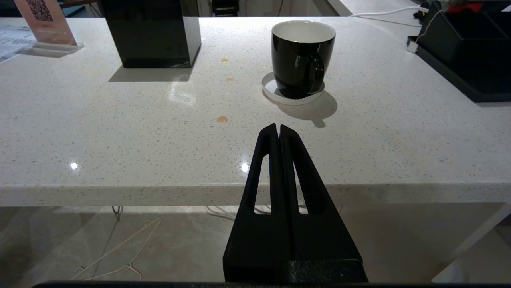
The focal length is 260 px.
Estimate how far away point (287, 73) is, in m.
0.374
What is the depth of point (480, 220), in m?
0.348
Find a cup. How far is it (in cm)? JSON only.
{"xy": [303, 56], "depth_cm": 34.6}
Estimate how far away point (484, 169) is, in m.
0.303
